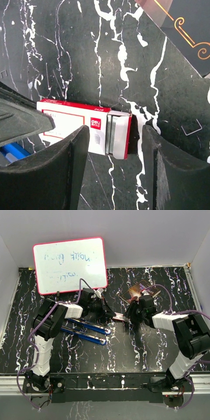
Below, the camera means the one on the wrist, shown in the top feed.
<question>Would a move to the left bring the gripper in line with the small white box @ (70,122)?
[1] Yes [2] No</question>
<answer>[1] Yes</answer>
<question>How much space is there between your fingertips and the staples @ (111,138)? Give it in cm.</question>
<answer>1.2 centimetres</answer>
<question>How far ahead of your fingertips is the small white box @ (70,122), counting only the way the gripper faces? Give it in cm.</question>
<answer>1.4 centimetres</answer>
